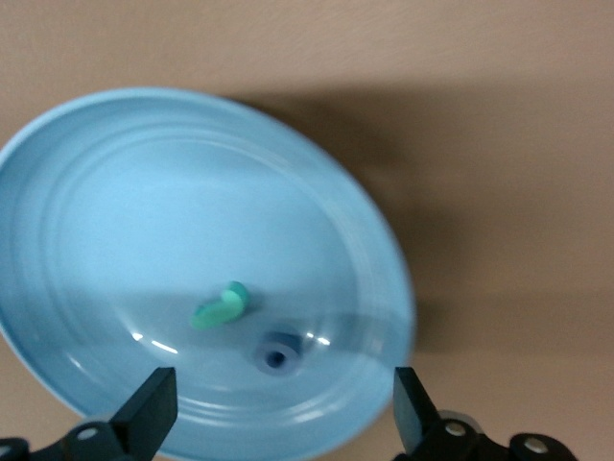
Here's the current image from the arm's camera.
Seen from the camera, of the blue plate at (115, 192) and the surface at (52, 128) the further one is the blue plate at (115, 192).
The surface at (5, 326) sits 17.9 cm from the camera.
The distance from the camera to the surface at (289, 376) is 19.6 cm.
